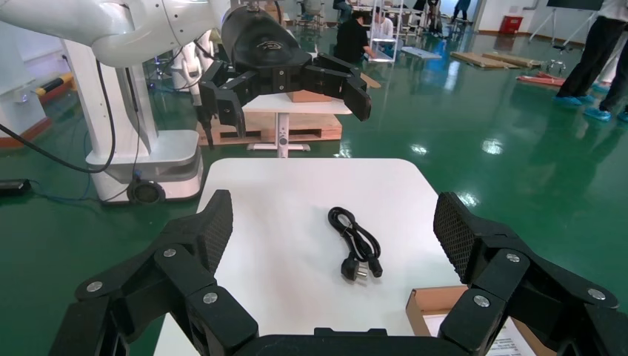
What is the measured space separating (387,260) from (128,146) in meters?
1.60

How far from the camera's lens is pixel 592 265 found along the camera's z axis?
1.80 meters

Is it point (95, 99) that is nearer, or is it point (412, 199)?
point (412, 199)

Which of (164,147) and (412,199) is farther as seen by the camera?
(164,147)

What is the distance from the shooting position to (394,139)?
3023 mm

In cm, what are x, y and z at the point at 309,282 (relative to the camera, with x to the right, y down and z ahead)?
(-1.2, 18.0, 57.6)

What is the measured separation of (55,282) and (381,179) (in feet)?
5.55

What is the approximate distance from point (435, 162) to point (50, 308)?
8.657ft

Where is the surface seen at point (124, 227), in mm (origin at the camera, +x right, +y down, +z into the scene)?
(-1127, 269, 1890)

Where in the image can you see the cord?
(356, 245)

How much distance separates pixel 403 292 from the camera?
1.832 ft

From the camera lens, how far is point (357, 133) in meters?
3.15

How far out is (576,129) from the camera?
10.666 ft

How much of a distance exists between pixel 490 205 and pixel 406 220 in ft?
6.02

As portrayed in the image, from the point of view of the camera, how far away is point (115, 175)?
1.84 m

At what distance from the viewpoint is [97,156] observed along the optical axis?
1596mm

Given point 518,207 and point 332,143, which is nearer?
point 518,207

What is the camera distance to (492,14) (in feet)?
20.69
